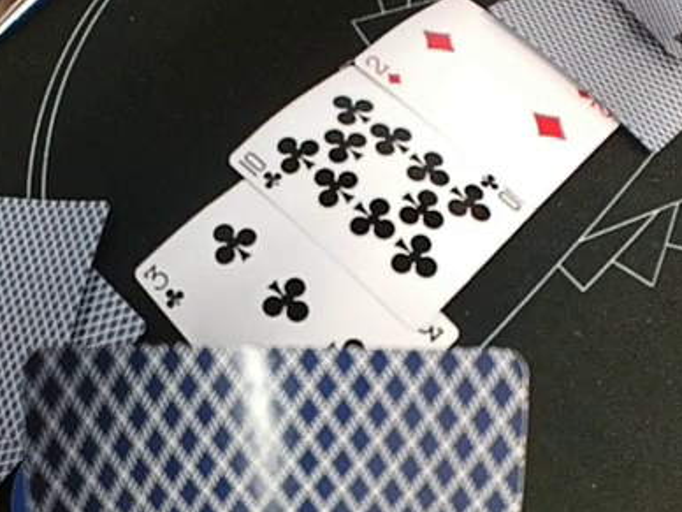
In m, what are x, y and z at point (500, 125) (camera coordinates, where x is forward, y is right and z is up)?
(0.200, 0.056, 0.046)

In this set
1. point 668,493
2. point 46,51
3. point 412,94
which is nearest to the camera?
point 668,493

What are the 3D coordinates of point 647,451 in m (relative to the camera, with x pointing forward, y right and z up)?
(0.157, 0.095, -0.056)

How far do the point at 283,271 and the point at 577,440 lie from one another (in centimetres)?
10.2

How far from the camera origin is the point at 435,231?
0.183m

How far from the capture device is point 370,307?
0.576 ft

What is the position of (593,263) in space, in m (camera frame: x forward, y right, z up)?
(0.181, 0.082, -0.001)

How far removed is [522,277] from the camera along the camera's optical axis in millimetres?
180

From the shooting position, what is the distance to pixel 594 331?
0.565ft

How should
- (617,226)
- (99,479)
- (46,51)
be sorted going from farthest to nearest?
(46,51) → (617,226) → (99,479)

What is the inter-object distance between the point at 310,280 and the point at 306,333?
17 mm

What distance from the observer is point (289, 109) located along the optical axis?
0.203m

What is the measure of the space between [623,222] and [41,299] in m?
0.197

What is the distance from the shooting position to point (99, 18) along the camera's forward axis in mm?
233

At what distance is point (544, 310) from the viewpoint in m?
0.175

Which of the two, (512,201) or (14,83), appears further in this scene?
(14,83)

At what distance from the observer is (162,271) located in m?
0.182

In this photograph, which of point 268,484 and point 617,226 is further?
point 617,226

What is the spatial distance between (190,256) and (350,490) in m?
0.138

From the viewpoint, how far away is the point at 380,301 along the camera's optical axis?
176mm

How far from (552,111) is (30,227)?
0.626 ft

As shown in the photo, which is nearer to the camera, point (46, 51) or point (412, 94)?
point (412, 94)

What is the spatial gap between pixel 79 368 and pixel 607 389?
157mm
